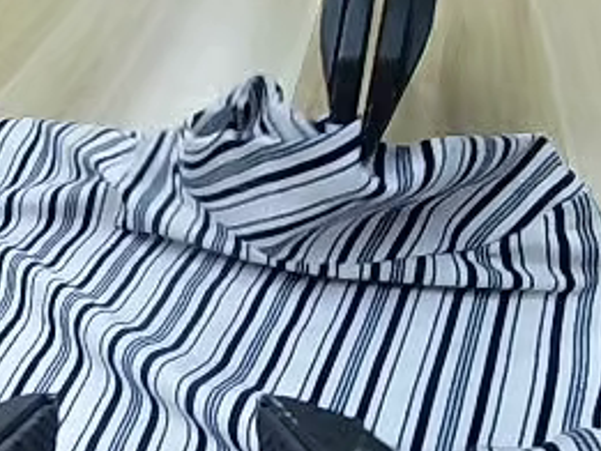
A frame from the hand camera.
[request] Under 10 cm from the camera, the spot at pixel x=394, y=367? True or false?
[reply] false
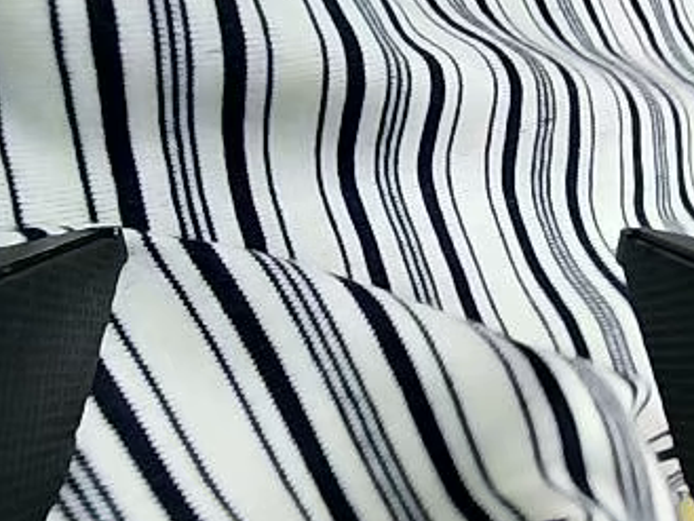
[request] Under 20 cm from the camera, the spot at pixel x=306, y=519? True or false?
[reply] true
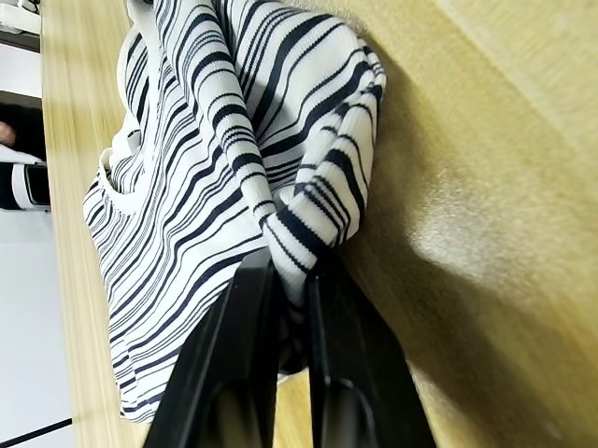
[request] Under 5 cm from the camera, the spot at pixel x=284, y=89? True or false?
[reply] false
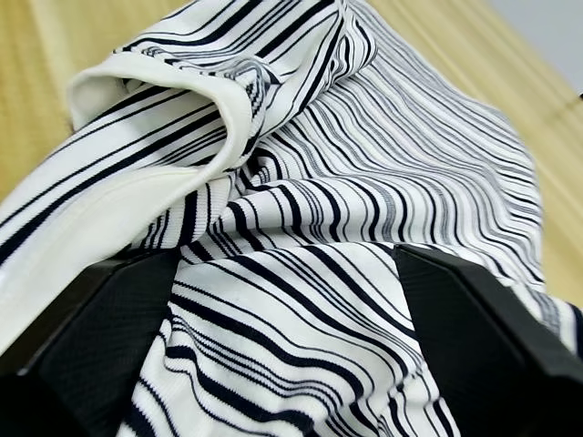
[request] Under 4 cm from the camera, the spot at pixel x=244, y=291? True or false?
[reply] false
